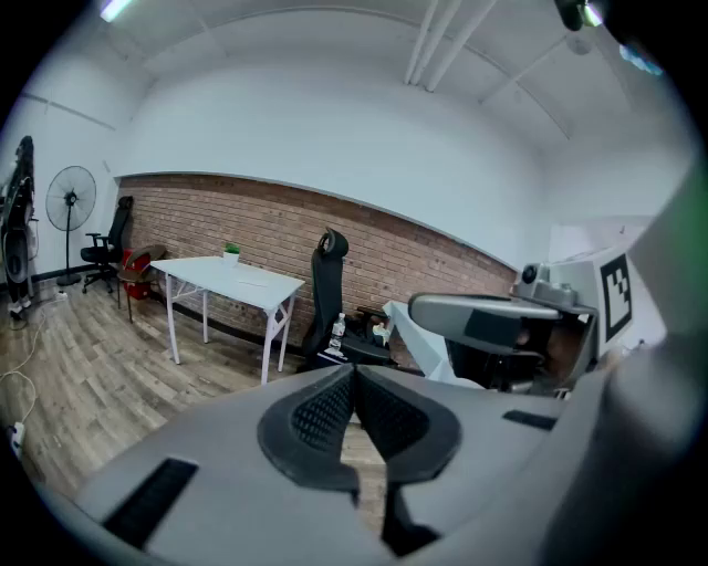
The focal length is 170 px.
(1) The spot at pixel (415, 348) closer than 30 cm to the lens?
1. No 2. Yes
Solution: 1
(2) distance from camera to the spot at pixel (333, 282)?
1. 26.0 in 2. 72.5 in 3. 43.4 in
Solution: 3
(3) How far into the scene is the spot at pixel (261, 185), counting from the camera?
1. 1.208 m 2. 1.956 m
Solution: 1
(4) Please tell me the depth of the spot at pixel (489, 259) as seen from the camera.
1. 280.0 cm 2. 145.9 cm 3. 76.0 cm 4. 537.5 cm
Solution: 2
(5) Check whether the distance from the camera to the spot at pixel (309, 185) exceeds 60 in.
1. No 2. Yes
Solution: 1
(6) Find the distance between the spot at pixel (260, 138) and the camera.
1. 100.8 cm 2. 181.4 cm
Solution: 1
